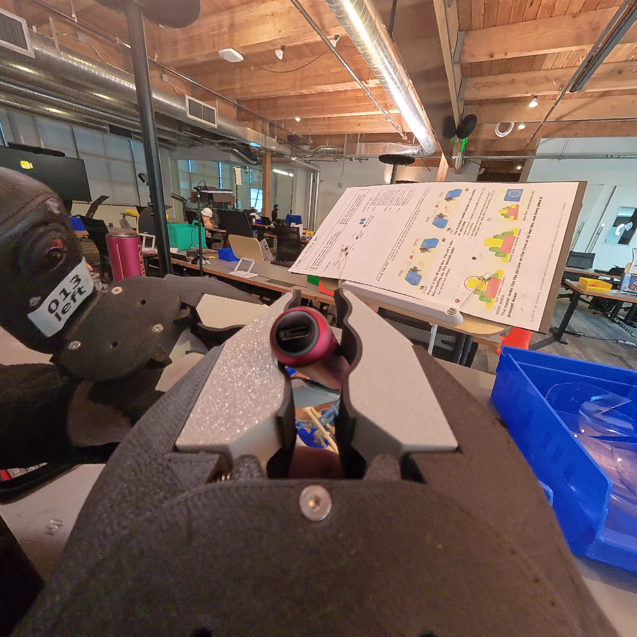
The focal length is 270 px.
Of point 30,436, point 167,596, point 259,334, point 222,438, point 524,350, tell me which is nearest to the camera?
point 167,596

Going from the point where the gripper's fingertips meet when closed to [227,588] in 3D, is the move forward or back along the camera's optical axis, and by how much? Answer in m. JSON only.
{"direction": "back", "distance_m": 0.113}

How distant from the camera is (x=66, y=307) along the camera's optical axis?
5.74 inches

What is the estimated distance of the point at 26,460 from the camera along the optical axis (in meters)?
0.183

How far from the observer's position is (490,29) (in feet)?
10.392

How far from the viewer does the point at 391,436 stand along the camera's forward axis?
0.065 metres

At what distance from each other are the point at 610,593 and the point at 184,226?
11.974 feet

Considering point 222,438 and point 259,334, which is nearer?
point 222,438

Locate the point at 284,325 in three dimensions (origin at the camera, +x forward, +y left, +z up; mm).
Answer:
(84, 11, -2)

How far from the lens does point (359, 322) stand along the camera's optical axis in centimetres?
10.6

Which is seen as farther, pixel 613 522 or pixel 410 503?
pixel 613 522

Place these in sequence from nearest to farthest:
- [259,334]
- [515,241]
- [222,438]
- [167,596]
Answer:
[167,596] < [222,438] < [259,334] < [515,241]

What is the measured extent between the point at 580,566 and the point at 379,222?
1.749 feet

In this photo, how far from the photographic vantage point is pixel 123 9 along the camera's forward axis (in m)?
0.895

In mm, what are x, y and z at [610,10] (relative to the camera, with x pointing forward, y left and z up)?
(2713, -2969, 3127)

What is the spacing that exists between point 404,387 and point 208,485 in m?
0.055

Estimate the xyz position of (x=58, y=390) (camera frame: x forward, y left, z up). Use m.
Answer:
(0.184, 0.179, -0.050)

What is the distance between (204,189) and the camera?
7.347 feet

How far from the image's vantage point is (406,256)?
0.467 meters

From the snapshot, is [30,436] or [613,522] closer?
[30,436]

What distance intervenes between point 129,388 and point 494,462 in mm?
166

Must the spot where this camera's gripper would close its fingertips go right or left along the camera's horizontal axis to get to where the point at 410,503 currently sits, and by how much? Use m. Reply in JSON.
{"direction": "right", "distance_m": 0.017}

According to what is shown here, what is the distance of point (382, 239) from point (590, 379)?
42.6 cm

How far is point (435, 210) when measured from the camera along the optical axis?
19.77 inches

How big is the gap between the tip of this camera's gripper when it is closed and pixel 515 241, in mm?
423

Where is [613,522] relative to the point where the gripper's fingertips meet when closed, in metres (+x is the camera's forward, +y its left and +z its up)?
(0.136, -0.319, -0.235)

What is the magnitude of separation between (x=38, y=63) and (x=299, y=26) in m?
3.217
